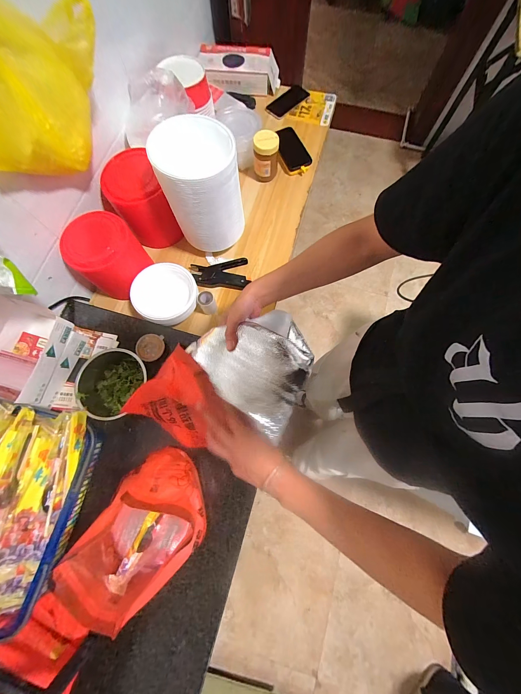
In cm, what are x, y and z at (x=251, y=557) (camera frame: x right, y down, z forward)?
(-4.0, 94.2, 116.0)

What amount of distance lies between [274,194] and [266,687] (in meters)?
1.840

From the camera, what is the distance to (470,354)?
0.229 meters

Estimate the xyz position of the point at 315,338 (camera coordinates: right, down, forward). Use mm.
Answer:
(310, -50, 1460)

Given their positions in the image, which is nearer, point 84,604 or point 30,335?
point 84,604

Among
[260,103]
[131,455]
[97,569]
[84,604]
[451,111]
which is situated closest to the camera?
[84,604]

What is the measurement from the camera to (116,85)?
635 mm

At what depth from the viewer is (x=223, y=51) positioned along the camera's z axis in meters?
0.866

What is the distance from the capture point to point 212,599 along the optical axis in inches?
19.28

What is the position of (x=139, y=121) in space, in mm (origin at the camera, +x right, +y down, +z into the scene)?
(-289, -540, 620)

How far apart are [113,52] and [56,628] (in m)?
1.234

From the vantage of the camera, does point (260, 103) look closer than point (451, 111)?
Yes

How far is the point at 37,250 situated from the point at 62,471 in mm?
468

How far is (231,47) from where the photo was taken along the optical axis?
2.831ft

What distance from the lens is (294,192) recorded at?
0.812 m

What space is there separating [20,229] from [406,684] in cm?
192.1

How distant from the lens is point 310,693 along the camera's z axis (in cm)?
101.5

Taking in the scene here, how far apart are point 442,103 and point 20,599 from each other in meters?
2.730

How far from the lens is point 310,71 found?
78.76 inches

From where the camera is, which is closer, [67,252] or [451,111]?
[67,252]

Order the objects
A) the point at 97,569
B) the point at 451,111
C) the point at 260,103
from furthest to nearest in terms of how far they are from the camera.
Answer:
the point at 451,111
the point at 260,103
the point at 97,569

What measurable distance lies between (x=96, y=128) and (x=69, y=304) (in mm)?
426

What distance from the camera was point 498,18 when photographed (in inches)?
42.16
